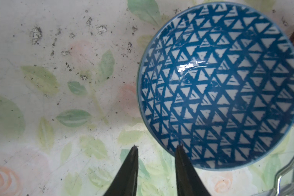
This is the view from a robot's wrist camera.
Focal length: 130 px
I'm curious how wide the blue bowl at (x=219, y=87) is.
11.6 centimetres
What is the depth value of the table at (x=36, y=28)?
14.3 centimetres
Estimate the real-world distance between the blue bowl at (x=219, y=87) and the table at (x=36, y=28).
20.9 centimetres
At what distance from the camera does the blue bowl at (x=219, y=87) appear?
14.0 centimetres
